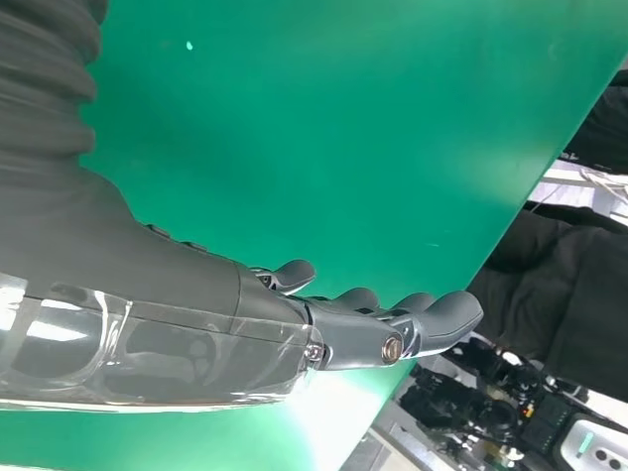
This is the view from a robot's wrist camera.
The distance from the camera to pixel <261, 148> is 33.4cm.
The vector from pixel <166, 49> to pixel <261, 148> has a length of 10.2cm.
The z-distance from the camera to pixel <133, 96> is 25.4cm.
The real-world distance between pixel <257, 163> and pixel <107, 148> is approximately 11.4cm.
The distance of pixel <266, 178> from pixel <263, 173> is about 0.7cm.
